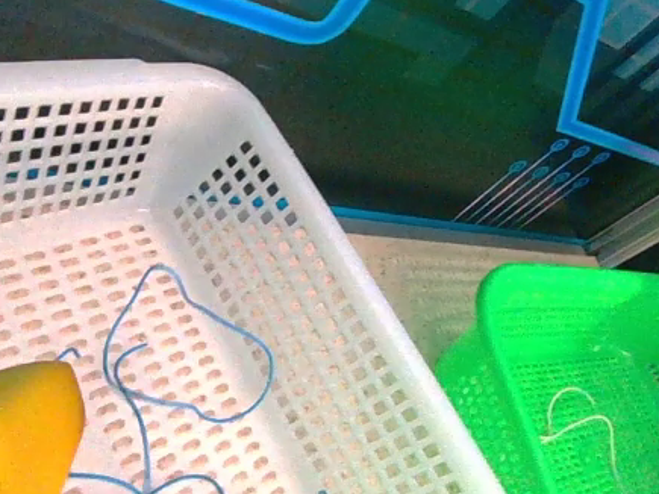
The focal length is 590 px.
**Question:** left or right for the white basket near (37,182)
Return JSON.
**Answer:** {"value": "left"}

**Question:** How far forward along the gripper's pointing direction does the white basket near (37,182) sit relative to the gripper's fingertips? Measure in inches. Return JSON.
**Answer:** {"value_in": 8.3}

